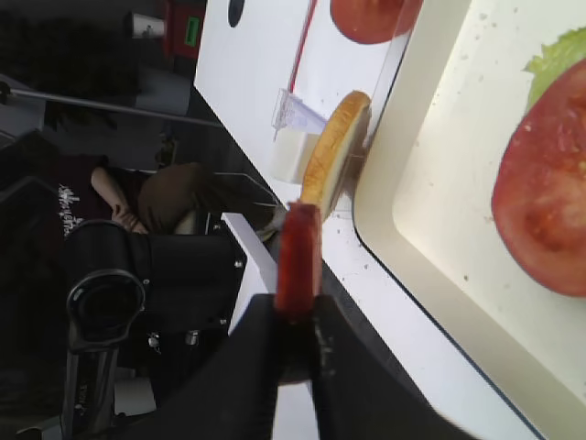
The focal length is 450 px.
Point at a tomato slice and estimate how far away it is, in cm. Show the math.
Location: (369, 22)
Opposite edges: (334, 22), (414, 22)
Apparent span = 414 − 334 = 80 px
Real span ≈ 4.5 cm
Distance = focal length × real span / apparent span = 450 × 4.5 / 80 = 25.3 cm
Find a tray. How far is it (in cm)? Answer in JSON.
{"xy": [454, 110], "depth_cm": 24.7}
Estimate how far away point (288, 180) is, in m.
0.319
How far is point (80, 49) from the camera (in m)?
2.949
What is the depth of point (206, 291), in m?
0.435
